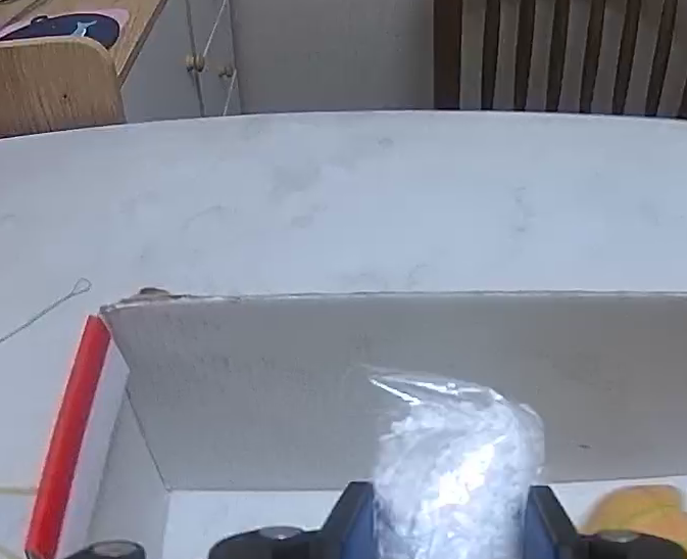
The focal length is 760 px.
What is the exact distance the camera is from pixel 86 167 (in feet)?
1.495

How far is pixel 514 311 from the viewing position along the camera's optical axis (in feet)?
0.741

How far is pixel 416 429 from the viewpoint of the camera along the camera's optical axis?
0.451 feet

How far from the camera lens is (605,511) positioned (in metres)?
0.259

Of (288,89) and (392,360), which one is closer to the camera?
(392,360)

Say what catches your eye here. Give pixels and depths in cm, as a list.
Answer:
- open red-edged cardboard box [658, 384]: 24.0 cm

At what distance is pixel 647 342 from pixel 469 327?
0.191 ft

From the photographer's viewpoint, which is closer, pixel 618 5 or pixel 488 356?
pixel 488 356

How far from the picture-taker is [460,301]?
0.226 meters

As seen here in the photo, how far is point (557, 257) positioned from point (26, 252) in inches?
11.58

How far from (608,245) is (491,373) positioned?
0.211 meters

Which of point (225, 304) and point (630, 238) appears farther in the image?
point (630, 238)

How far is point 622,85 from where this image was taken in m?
0.986

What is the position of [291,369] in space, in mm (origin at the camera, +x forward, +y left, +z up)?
(246, 17, -29)

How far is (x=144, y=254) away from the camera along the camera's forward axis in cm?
39.5

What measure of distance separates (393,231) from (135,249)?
142mm

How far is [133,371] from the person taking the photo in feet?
0.801

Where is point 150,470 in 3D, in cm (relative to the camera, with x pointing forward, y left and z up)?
(26.9, 7.3, -6.9)
